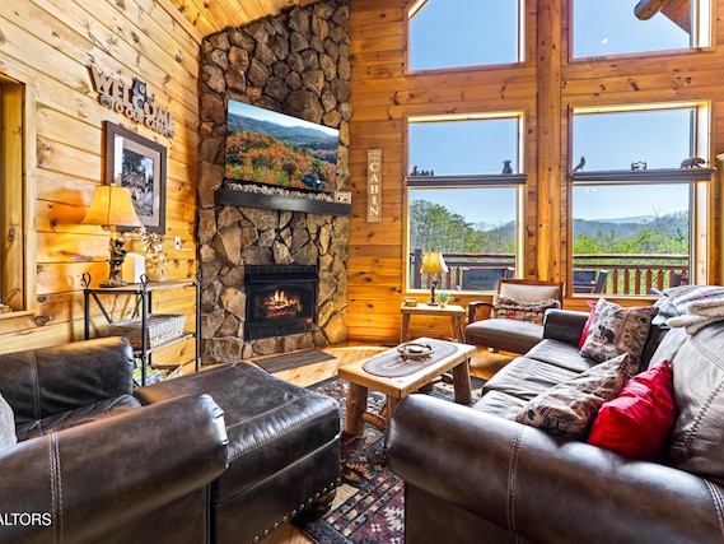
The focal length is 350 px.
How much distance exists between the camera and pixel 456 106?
4150 mm

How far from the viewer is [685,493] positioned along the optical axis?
28.5 inches

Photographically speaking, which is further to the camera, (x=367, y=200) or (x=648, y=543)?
(x=367, y=200)

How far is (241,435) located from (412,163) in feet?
12.5

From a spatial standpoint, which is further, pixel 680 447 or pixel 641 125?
pixel 641 125

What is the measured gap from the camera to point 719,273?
378 centimetres

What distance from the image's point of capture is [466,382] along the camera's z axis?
94.0 inches

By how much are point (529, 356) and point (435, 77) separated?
135 inches

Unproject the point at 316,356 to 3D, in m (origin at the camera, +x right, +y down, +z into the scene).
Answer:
(-0.49, 0.89, 3.62)

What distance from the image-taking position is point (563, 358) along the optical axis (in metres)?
2.21

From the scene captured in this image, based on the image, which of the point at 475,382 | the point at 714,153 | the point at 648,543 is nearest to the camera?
the point at 648,543

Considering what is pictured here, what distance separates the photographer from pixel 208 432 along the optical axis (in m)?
0.90

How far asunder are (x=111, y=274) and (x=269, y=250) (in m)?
1.69

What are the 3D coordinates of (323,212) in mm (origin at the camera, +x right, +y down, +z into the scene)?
(-444, -676, 3890)

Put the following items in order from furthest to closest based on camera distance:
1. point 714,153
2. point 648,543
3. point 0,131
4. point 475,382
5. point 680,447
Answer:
point 714,153
point 475,382
point 0,131
point 680,447
point 648,543

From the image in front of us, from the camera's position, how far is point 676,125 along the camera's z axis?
4.00 m

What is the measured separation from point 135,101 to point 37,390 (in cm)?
201

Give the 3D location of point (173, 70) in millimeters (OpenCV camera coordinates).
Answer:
(-1580, -1679, 2804)

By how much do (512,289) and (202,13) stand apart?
396 centimetres

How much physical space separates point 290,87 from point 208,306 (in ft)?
8.27

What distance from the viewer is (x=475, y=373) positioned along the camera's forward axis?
3179 millimetres

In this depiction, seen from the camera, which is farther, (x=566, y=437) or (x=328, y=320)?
(x=328, y=320)

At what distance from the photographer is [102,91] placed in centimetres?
209
